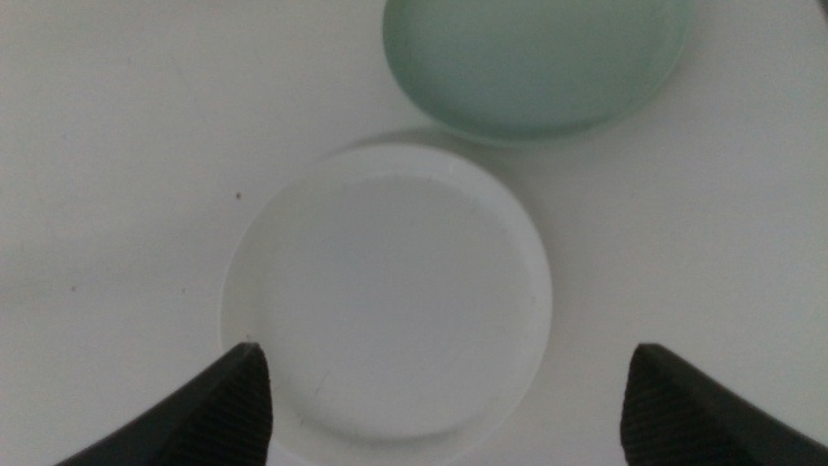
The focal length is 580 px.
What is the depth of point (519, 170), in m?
0.34
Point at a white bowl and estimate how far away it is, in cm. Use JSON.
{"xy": [390, 298], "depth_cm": 33.6}
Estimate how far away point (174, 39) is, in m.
0.42
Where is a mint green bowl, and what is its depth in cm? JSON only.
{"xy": [533, 62], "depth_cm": 36.1}
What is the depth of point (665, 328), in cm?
30.7
